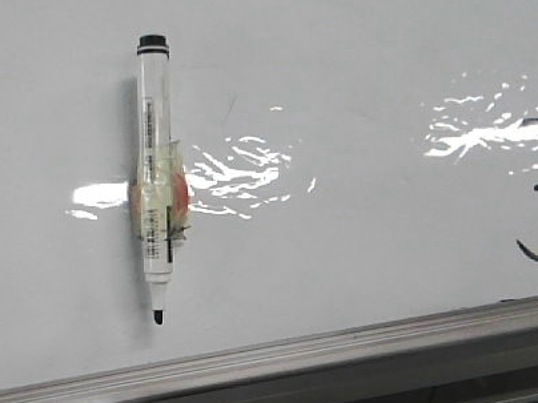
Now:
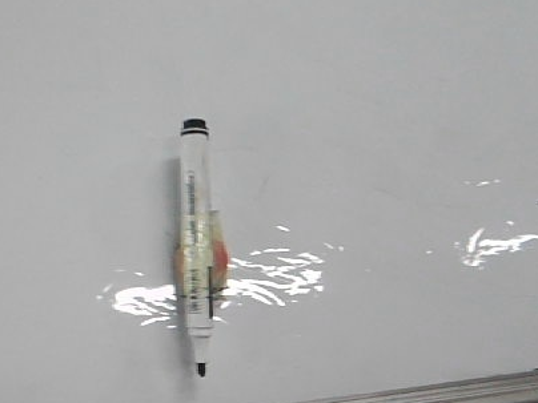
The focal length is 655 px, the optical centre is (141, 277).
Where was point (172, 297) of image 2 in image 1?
[128, 236]
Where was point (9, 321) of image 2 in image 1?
out of view
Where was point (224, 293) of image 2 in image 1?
[184, 233]
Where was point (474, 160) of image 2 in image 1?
[457, 76]
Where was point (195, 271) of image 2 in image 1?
[153, 212]
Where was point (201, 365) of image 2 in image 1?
[158, 312]
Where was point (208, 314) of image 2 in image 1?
[166, 258]
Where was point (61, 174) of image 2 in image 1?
out of view
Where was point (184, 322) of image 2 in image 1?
[141, 266]
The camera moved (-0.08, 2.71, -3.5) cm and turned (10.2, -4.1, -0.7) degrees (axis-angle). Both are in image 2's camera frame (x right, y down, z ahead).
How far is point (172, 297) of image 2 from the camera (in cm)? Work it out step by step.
In image 1: (128, 236)
Lens distortion: small
Without the rotation = (128, 236) rotated by (-10.2, 4.1, 0.7) degrees = (175, 353)
Parallax in y = 353 - 297 = 56 px
Pixels from centre = 353 - 277 = 76 px
Depth = (focal length * move down - pixels from centre * move ahead) / parallax = (655 * 2.71 - 76 * (-3.5)) / 56 = (1775.05 - (-266)) / 56 = 2041.05 / 56 = 36.4 cm
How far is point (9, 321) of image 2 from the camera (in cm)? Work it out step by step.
In image 1: out of view, so can't triangulate
Estimated depth: about 35.5 cm
